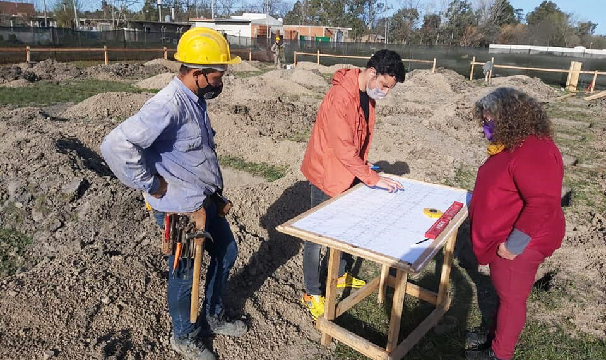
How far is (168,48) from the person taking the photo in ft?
88.8

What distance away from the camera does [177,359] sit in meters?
2.78

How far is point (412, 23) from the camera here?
53.2 m

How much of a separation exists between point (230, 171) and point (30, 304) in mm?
4301

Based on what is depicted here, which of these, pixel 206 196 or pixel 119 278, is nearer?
pixel 206 196

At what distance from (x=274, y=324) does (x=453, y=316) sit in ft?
4.84

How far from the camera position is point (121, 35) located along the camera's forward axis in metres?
25.7

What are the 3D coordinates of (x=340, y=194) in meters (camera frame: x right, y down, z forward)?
(0.26, 0.10, 2.95)

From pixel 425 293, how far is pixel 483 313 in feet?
1.77

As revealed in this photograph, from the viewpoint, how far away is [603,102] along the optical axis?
1442cm

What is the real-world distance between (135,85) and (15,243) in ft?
42.9

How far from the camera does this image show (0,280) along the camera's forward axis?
3266 millimetres

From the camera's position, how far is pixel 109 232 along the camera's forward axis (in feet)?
13.1

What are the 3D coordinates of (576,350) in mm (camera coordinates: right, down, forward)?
(1967, 1226, 3045)

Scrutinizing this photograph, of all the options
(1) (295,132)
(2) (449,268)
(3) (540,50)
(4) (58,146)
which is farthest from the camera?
(3) (540,50)

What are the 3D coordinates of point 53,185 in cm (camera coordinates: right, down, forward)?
(-276, 6, 468)

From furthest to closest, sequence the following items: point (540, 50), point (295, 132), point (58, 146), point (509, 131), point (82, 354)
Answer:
point (540, 50)
point (295, 132)
point (58, 146)
point (82, 354)
point (509, 131)

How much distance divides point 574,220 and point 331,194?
385cm

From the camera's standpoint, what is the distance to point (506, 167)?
219 cm

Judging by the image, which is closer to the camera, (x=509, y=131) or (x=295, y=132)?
(x=509, y=131)

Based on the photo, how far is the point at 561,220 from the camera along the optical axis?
2359mm

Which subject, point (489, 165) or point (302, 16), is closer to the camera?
point (489, 165)

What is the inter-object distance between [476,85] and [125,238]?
1905cm
